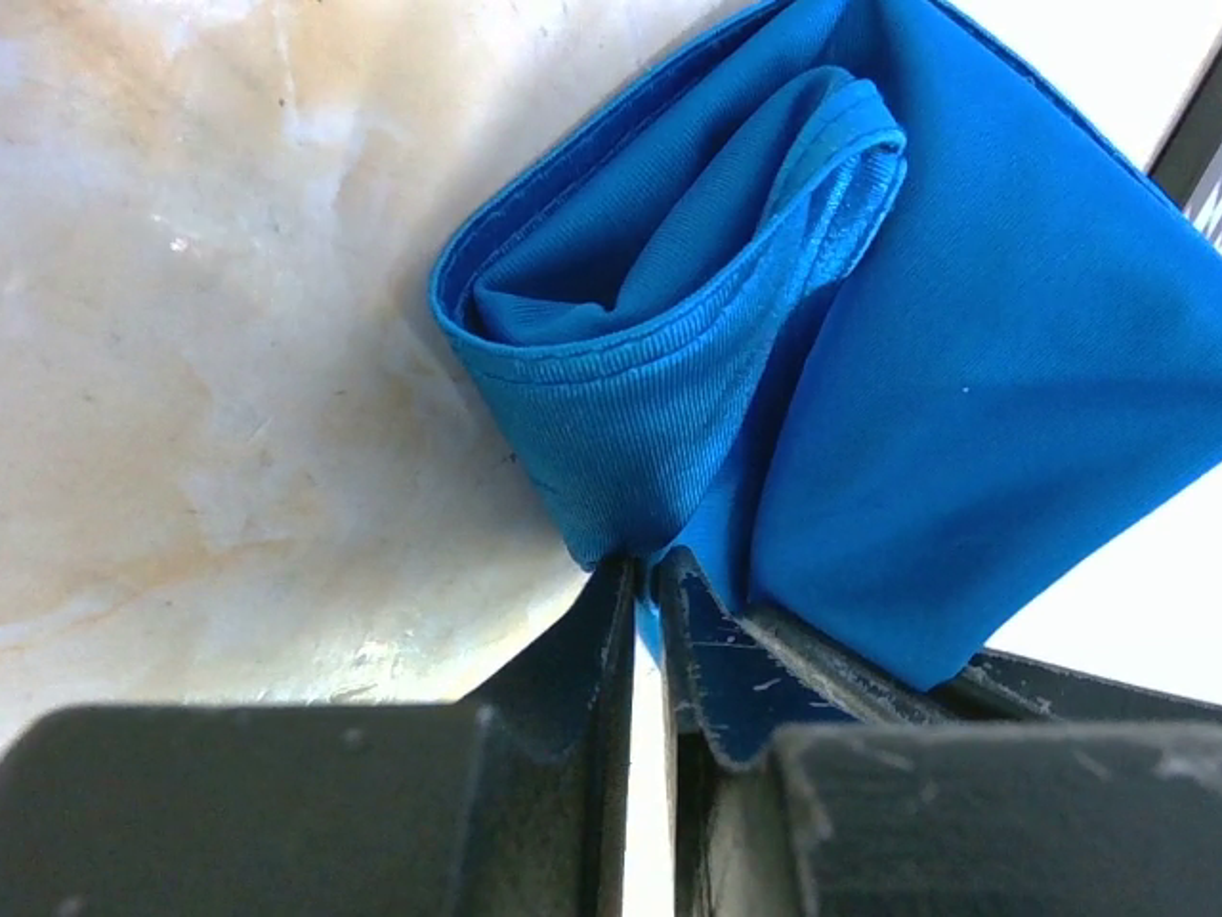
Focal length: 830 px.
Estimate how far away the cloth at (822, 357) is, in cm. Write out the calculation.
Physical size ~ 10.3 cm
Opposite edges: (579, 559), (1096, 132)
Size in the image = sqrt((1096 - 579)**2 + (559 - 132)**2) = 671 px
Distance = focal length * physical size / size in the image = 830 * 10.3 / 671 = 12.7 cm
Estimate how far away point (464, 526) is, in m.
0.123
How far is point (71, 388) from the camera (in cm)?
7.4
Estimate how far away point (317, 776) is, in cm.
3.8
